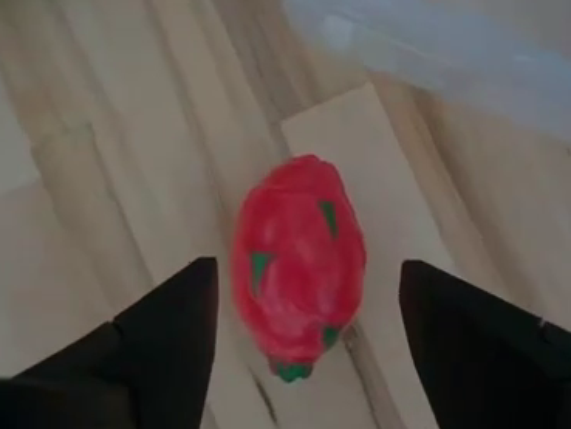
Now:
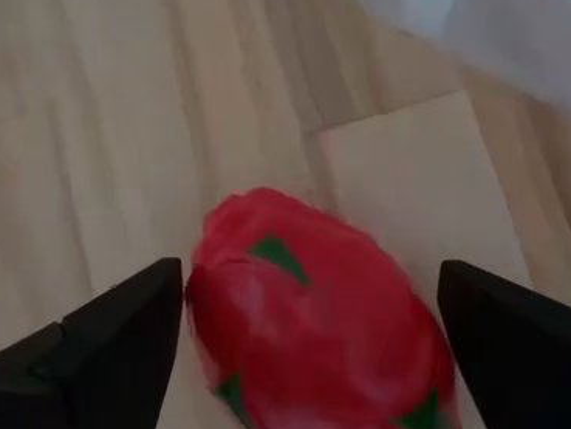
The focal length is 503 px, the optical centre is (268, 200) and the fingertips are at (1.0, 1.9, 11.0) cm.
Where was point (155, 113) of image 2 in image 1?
[164, 121]
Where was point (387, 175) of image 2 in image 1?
[327, 146]
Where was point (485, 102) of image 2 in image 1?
[384, 90]
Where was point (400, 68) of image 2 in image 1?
[325, 71]
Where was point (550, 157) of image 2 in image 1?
[429, 123]
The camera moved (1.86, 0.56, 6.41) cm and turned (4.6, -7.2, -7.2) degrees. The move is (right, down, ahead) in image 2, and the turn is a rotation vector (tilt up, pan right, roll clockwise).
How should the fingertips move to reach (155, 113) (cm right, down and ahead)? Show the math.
In image 1: (164, 121)
Lens distortion: small
Without the rotation = (164, 121) rotated by (-4.6, 7.2, 7.2) degrees = (237, 155)
Disparity in x = 237 − 155 = 82 px
Pixels from centre = 237 − 268 = -31 px
Depth = (focal length × move right − pixels from centre × move ahead) / disparity = (503 × 1.86 − (-31) × 6.41) / 82 = (935.58 − (-198.71)) / 82 = 1134.29 / 82 = 13.8 cm
Right of the camera = (x − centre x) × depth / focal length = (155 − 268) × 13.8 / 503 = -3.1 cm
Down from the camera = (y − centre y) × depth / focal length = (113 − 200) × 13.8 / 503 = -2.4 cm
Offset = (right, down, depth) − fingertips = (-3.1, -2.4, 13.8) − (1.0, 1.9, 11.0) = (-4.1, -4.3, 2.8) cm
Between the fingers? no
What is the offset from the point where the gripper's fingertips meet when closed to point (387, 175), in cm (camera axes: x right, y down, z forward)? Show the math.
In image 1: (327, 146)
Lens distortion: small
Without the rotation = (327, 146) rotated by (-4.6, 7.2, 7.2) degrees = (396, 198)
Disparity in y = 198 − 175 = 23 px
Pixels from centre = 198 − 200 = -2 px
Depth = (focal length × move down − pixels from centre × move ahead) / disparity = (503 × 0.56 − (-2) × 6.41) / 23 = (281.68 − (-12.82)) / 23 = 294.5 / 23 = 12.8 cm
Right of the camera = (x − centre x) × depth / focal length = (387 − 268) × 12.8 / 503 = 3.0 cm
Down from the camera = (y − centre y) × depth / focal length = (175 − 200) × 12.8 / 503 = -0.6 cm
Offset = (right, down, depth) − fingertips = (3.0, -0.6, 12.8) − (1.0, 1.9, 11.0) = (2.0, -2.5, 1.8) cm
Between the fingers? no
